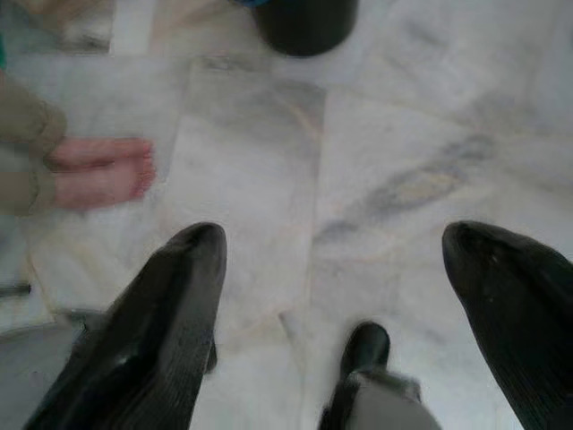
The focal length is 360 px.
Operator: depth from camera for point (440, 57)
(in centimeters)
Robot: 75.6 centimeters
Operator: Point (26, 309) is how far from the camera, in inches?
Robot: 32.1 inches
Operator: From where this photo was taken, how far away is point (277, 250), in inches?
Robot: 28.0 inches
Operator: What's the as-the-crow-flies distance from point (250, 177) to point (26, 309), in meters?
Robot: 0.589 meters
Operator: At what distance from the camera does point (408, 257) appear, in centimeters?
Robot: 66.9 centimeters
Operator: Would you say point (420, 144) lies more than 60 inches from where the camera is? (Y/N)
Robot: N
